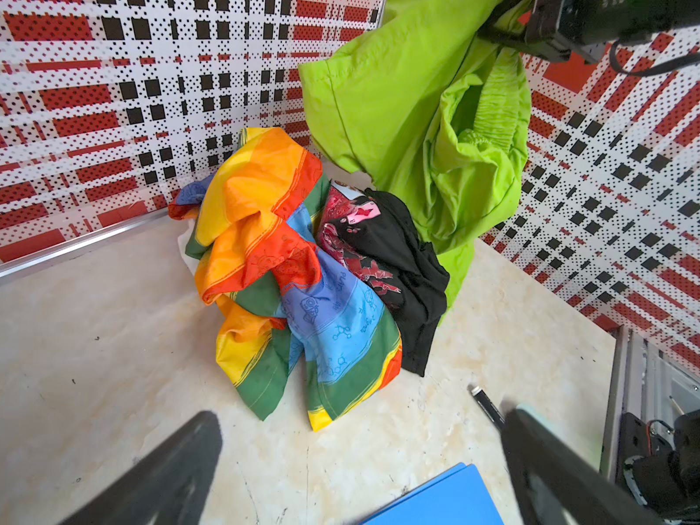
[INFO] the spot at x=379, y=204 depth estimate (metres): 0.398
[INFO] closer: the spot at x=34, y=433 or the spot at x=99, y=173: spot at x=34, y=433
[INFO] depth order the spot at x=474, y=328 vs the spot at x=333, y=327 - farther: spot at x=474, y=328
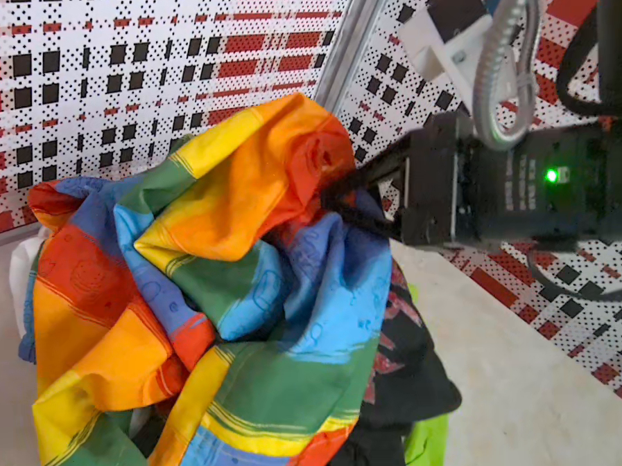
[INFO] the spot at x=372, y=102 depth estimate (metres): 0.806
[INFO] closer: the spot at x=276, y=379 or the spot at x=336, y=207: spot at x=276, y=379
[INFO] depth order the spot at x=485, y=301 vs the spot at x=220, y=372 - farther: spot at x=485, y=301
